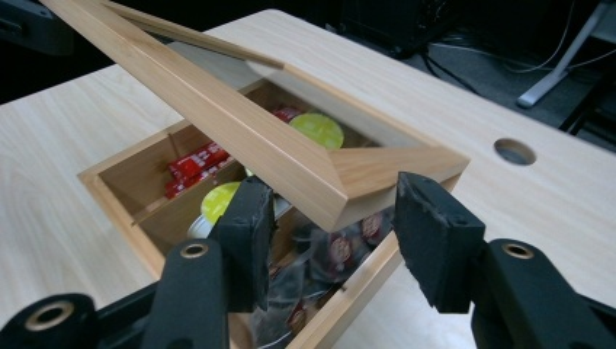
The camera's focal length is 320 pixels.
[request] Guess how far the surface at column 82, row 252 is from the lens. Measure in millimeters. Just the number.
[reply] 292
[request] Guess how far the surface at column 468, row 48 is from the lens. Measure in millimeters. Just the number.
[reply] 1881
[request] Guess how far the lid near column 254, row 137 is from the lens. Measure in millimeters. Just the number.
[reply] 94
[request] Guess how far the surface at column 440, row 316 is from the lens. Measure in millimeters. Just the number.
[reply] 261
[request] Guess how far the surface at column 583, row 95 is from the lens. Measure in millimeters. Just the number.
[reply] 1592
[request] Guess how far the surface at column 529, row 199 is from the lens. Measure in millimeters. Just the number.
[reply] 345
